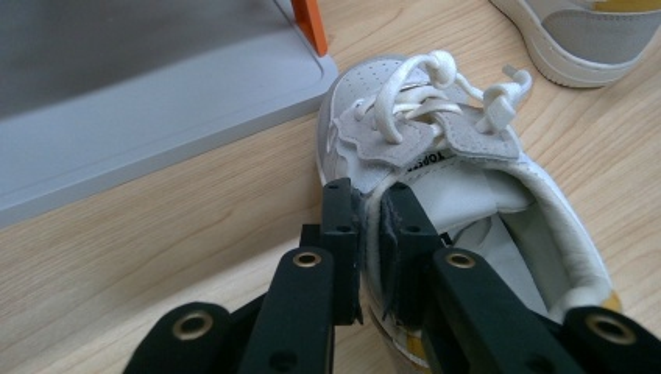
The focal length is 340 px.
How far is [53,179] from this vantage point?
0.174 metres

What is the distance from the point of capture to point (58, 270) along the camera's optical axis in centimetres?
16.2

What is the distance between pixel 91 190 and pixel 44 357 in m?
0.079

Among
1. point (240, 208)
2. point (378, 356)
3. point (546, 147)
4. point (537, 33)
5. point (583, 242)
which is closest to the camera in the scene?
point (583, 242)

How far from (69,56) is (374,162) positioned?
23.1 cm

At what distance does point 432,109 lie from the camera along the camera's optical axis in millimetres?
98

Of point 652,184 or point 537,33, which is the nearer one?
point 652,184

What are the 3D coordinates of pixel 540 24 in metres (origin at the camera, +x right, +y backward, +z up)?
(0.141, -0.224, 0.109)

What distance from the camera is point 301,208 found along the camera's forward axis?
180 millimetres

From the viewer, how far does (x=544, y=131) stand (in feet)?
0.681

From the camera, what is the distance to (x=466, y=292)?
0.061m

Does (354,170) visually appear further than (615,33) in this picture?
No

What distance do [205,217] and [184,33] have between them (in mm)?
136

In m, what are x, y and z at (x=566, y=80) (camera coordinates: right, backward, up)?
(0.156, -0.219, 0.070)

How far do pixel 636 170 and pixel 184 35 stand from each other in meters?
0.295

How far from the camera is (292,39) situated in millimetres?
225

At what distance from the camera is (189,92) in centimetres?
20.4

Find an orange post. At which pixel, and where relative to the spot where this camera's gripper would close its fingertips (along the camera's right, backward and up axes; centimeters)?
(311,24), offset (-2.2, -9.8, 10.8)
